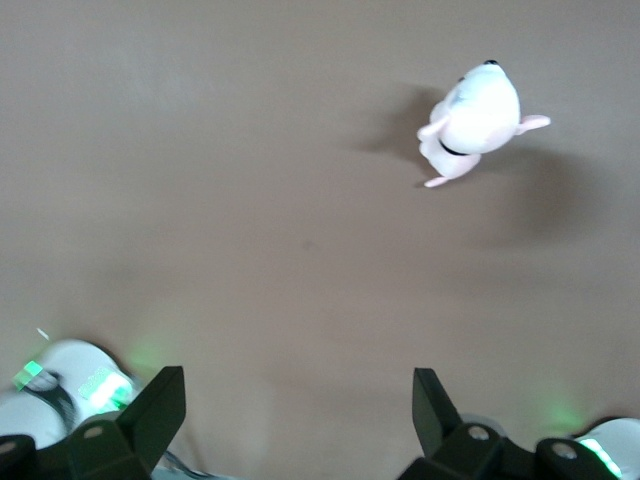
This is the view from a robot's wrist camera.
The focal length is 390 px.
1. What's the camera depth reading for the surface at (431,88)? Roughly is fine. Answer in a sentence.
It's roughly 62 cm from the lens.
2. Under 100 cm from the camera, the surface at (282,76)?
yes
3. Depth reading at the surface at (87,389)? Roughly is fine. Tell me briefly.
About 66 cm.
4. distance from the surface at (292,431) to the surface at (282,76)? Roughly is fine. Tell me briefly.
Roughly 65 cm.
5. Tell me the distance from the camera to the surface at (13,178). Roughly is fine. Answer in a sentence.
The camera is 65 cm from the surface at (13,178).
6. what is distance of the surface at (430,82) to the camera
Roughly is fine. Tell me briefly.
Close to 62 cm.
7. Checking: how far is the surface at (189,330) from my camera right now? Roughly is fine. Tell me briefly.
Roughly 71 cm from the viewpoint.
